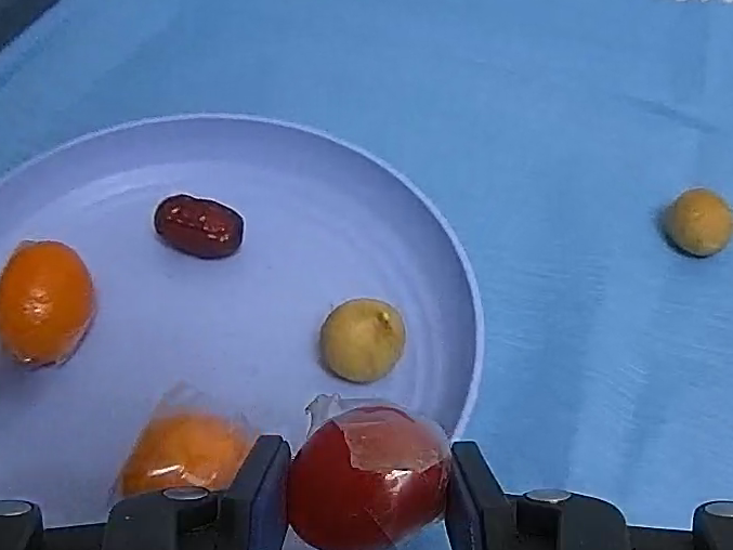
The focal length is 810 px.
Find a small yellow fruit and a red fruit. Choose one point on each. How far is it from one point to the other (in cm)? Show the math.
Small yellow fruit: at (361, 331), depth ≈ 25.2 cm
Red fruit: at (366, 483), depth ≈ 12.4 cm
Difference in the image plane ≈ 1.4 cm
Depth difference = 25.2 - 12.4 = 12.8 cm
Distance = √(difference in the image plane² + depth difference²) = √(1.4² + 12.8²) = 12.9 cm
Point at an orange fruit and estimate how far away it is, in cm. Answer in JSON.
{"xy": [41, 302], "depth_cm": 24.9}
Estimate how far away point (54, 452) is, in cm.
24.1
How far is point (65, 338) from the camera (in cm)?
25.4
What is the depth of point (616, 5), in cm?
42.0
